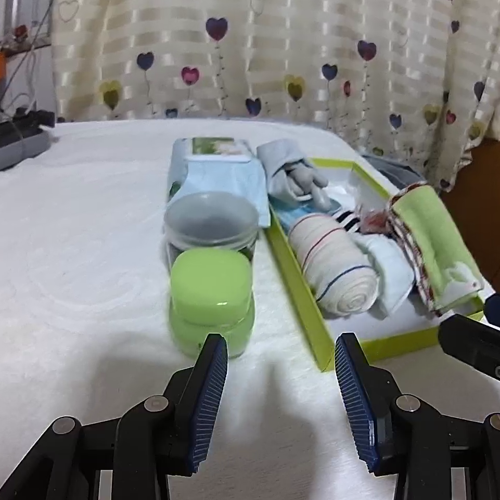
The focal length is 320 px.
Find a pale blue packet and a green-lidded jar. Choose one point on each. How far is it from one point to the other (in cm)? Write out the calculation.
Pale blue packet: at (217, 171), depth ~ 27.5 cm
Green-lidded jar: at (209, 304), depth ~ 16.6 cm
Gap in the image plane ~ 10.3 cm
Depth gap = 27.5 - 16.6 = 10.9 cm
Total distance = sqrt(gap in the image plane**2 + depth gap**2) = sqrt(10.3**2 + 10.9**2) = 15.0 cm
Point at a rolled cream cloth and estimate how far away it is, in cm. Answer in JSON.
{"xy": [340, 262], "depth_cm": 20.7}
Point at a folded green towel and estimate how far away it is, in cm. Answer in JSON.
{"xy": [433, 239], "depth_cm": 25.0}
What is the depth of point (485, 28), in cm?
63.4
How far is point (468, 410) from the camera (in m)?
0.188
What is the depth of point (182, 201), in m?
0.235
